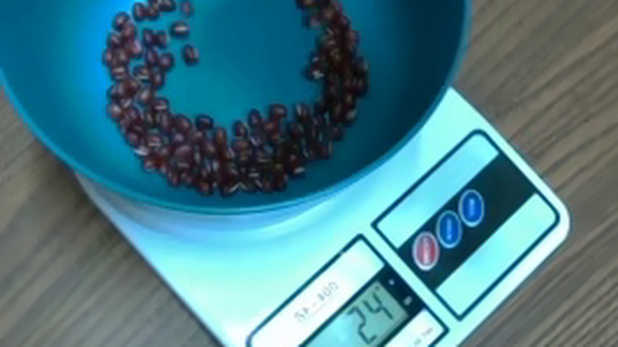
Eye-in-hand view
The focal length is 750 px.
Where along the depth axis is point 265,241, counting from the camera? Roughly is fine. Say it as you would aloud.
Thirty-one centimetres
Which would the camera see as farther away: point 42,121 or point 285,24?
Point 285,24
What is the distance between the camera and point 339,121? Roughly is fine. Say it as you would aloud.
Thirty-one centimetres
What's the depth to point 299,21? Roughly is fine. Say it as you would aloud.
Thirty-three centimetres
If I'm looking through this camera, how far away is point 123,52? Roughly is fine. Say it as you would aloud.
Thirty-two centimetres
